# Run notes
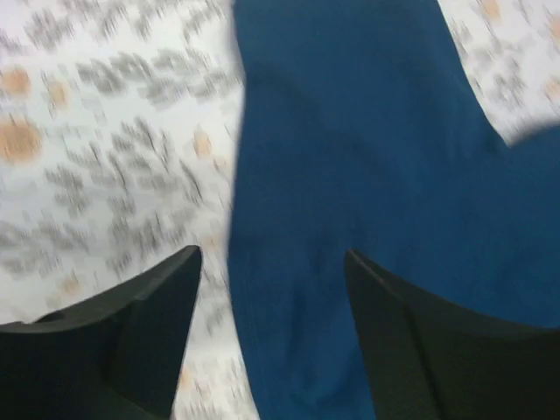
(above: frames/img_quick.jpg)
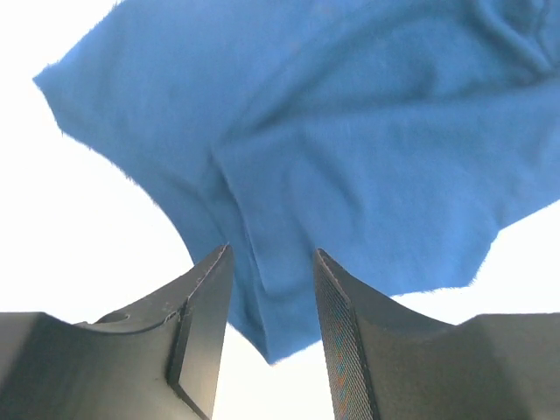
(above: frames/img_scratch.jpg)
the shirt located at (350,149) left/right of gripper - right
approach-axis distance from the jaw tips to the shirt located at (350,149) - 8 cm
